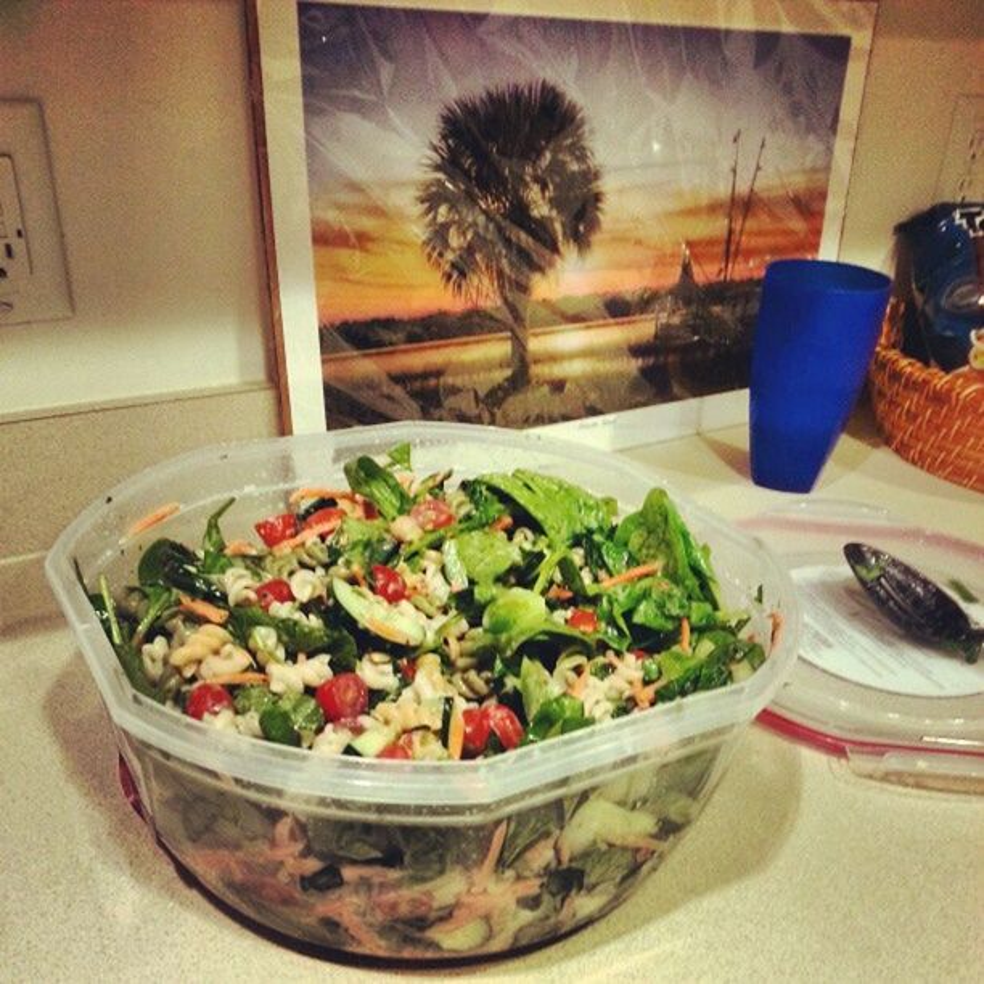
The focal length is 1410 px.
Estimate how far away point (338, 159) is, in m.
0.703
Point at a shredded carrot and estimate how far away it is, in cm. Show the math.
Pixel: (491, 857)
Edge pixels: (476, 889), (505, 822)
Size in the image = sqrt((505 - 476)^2 + (889 - 822)^2) = 73 px
Actual size: about 2.6 cm
Distance from the camera = focal length * actual size / size in the image = 1410 * 2.6 / 73 = 50.2 cm
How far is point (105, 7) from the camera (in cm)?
62.8
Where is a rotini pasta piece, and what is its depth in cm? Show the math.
Pixel: (198, 648)
Edge pixels: (174, 668), (224, 629)
Size in the image = sqrt((224 - 174)^2 + (668 - 629)^2) = 63 px
Actual size: about 2.4 cm
Distance from the camera = focal length * actual size / size in the image = 1410 * 2.4 / 63 = 53.7 cm
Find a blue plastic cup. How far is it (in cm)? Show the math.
Pixel: (809, 364)
Edge pixels: (777, 487), (835, 262)
Size in the image = sqrt((835 - 777)^2 + (487 - 262)^2) = 232 px
Actual size: about 13.5 cm
Distance from the camera = focal length * actual size / size in the image = 1410 * 13.5 / 232 = 82.0 cm
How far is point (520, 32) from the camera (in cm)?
73.7
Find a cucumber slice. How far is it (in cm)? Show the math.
Pixel: (378, 615)
Edge pixels: (332, 584), (422, 642)
Size in the image = sqrt((422 - 332)^2 + (642 - 584)^2) = 107 px
Actual size: about 4.3 cm
Distance from the camera = focal length * actual size / size in the image = 1410 * 4.3 / 107 = 56.7 cm
